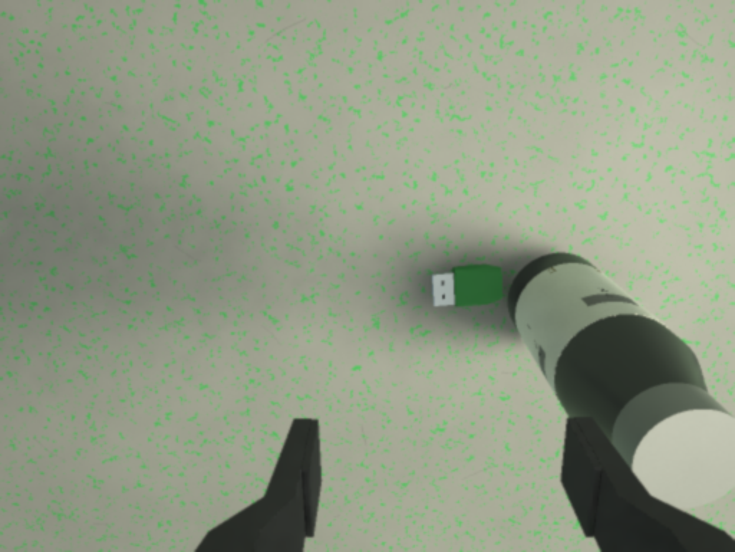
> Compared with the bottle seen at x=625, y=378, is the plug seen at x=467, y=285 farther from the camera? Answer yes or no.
Yes
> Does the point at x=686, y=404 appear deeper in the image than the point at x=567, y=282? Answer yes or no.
No
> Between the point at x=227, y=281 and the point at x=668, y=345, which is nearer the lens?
The point at x=668, y=345
